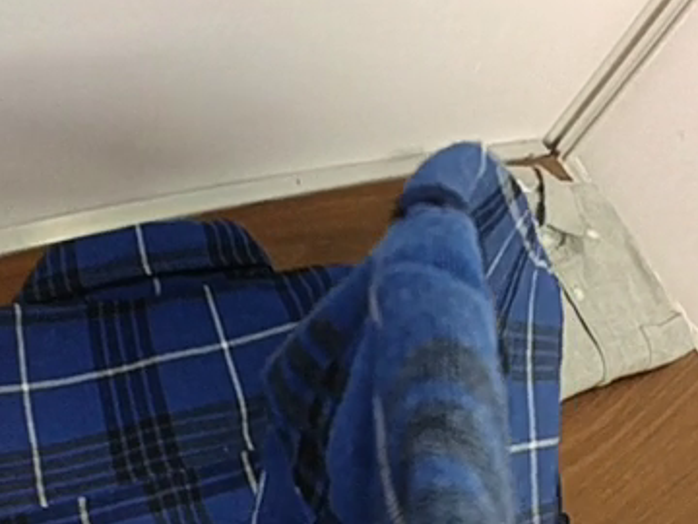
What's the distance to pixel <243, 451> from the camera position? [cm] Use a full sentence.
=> Pixel <243, 451> has a depth from the camera of 36.9 cm.
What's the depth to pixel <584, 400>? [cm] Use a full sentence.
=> The estimated depth of pixel <584, 400> from the camera is 50.4 cm.
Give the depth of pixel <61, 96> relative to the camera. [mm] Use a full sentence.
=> Pixel <61, 96> has a depth from the camera of 366 mm.
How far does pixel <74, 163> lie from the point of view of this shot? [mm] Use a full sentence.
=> The distance between the lens and pixel <74, 163> is 416 mm.
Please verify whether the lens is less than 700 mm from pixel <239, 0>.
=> Yes.
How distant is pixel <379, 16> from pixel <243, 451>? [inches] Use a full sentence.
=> Pixel <243, 451> and pixel <379, 16> sit about 12.2 in from each other.
